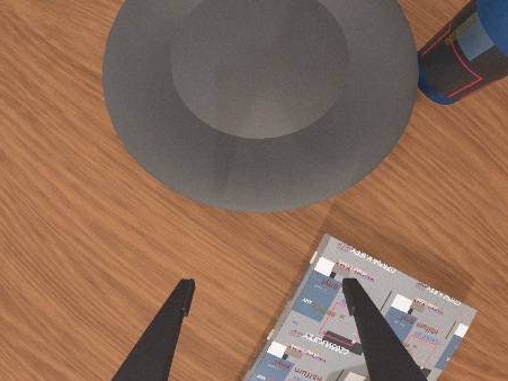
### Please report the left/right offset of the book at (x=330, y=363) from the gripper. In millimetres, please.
right: 39 millimetres

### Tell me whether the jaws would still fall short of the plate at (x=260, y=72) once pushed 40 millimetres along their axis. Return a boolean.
true

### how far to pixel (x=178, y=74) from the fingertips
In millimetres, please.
142 millimetres

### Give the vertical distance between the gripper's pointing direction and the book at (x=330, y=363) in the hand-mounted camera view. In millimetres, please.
down: 73 millimetres

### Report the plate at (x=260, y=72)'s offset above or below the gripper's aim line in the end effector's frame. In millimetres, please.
up: 83 millimetres

